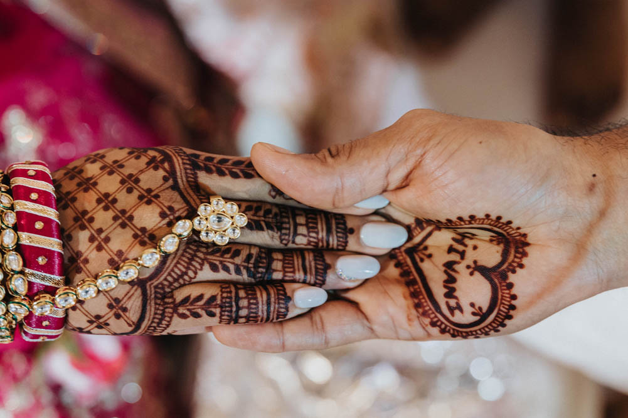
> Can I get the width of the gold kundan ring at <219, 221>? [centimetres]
around 2.4 centimeters
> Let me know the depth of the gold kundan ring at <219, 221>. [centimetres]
around 23.1 centimeters
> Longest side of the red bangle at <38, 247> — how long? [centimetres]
around 7.3 centimeters
